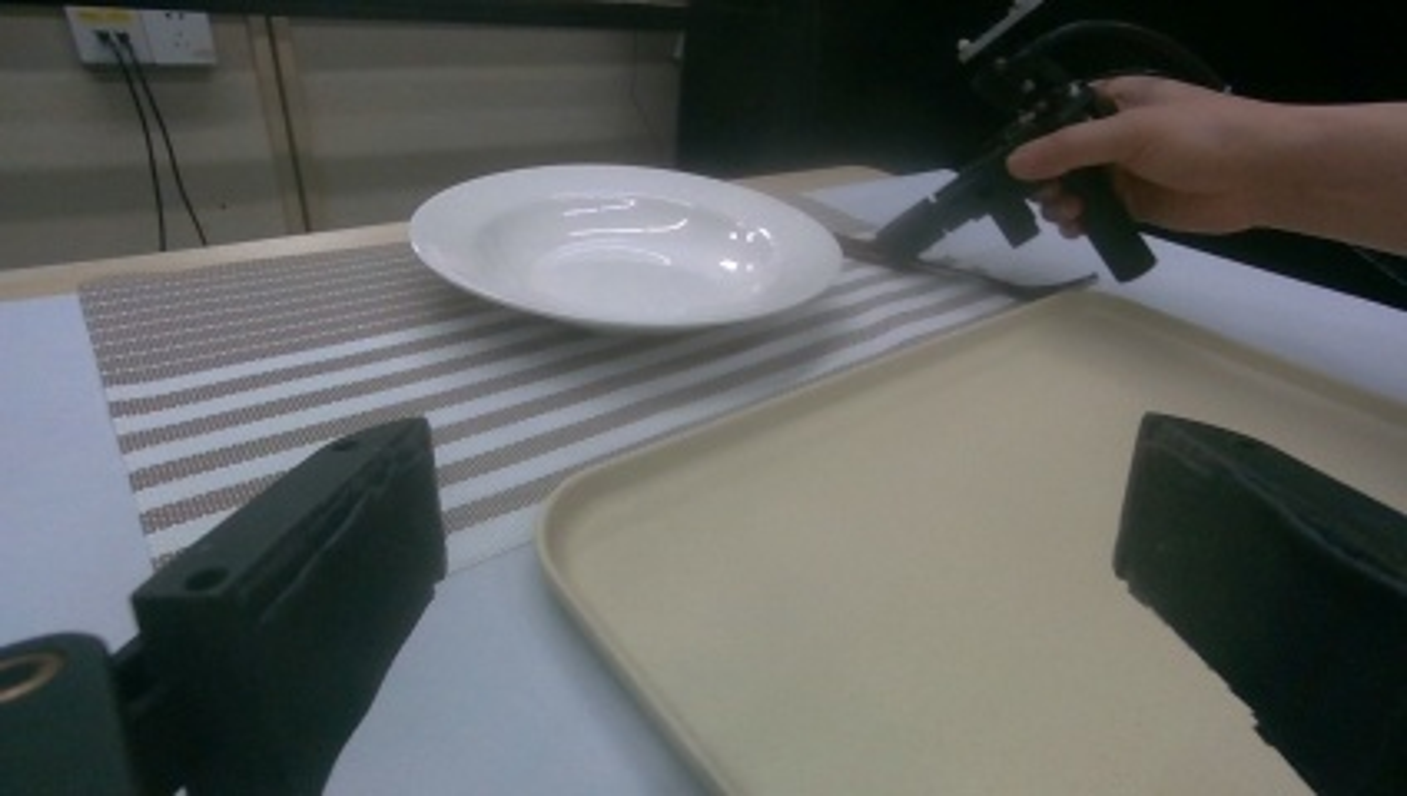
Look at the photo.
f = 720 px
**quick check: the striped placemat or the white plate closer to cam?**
the striped placemat

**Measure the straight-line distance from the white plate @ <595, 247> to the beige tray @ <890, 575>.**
about 0.265 m

